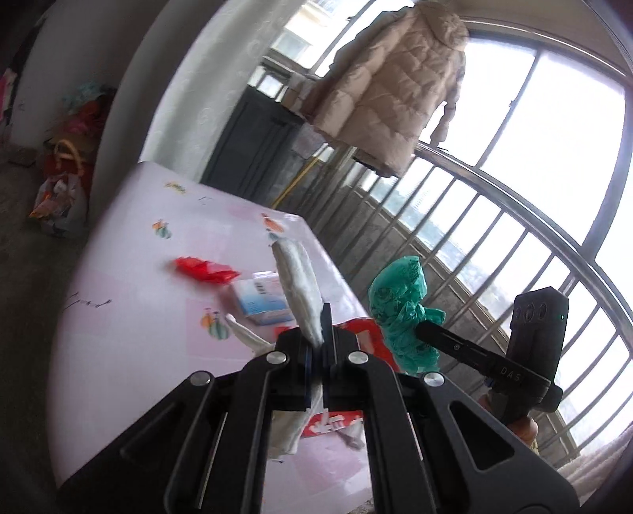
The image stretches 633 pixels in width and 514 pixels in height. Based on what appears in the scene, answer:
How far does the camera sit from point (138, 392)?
0.164m

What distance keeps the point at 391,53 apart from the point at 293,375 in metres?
1.123

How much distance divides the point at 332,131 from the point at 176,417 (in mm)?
948

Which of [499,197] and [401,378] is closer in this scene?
[401,378]

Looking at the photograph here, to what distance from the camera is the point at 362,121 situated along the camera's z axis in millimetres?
835

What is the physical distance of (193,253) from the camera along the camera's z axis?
386mm

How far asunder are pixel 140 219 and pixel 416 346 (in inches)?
18.52

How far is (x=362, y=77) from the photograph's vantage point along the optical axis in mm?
740

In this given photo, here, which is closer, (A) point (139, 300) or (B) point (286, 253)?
(B) point (286, 253)

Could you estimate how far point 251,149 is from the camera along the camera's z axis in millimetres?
935

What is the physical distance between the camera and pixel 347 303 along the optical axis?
1.816ft

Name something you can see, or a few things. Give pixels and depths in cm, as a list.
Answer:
- blue-white box [261, 301]: 35.3 cm
- dark cabinet [253, 142]: 92.2 cm
- pink table [131, 277]: 26.2 cm
- red wrapper [206, 271]: 34.5 cm
- metal balcony railing [525, 209]: 67.2 cm
- white crumpled tissue [301, 285]: 9.4 cm

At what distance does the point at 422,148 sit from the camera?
1134mm

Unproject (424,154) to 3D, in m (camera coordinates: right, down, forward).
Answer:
(0.565, -0.519, 1.127)

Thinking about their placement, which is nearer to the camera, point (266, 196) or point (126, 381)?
point (126, 381)

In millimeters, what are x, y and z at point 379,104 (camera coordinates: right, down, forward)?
(242, -577, 803)

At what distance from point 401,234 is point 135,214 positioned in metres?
1.150

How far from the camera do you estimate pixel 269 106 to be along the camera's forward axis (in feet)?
2.775
